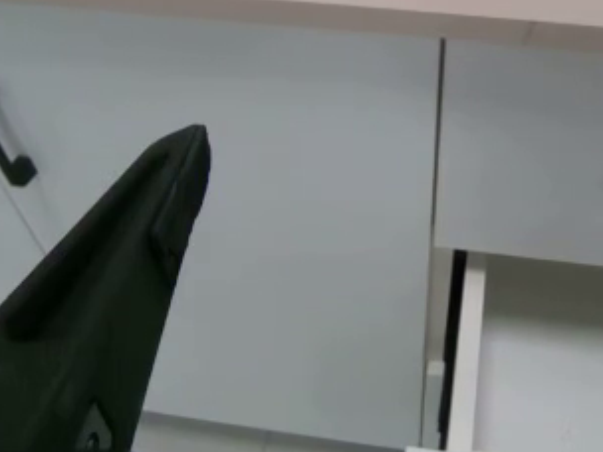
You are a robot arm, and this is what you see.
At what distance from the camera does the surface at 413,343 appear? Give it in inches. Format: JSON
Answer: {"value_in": 24.7}
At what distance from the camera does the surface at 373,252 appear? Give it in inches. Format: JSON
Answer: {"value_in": 21.3}
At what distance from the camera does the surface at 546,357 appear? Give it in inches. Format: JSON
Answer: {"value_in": 24.6}
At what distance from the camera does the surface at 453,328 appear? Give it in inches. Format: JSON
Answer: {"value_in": 23.6}
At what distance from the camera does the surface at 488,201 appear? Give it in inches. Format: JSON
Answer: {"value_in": 18.4}
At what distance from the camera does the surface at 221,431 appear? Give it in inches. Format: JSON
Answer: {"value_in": 38.6}
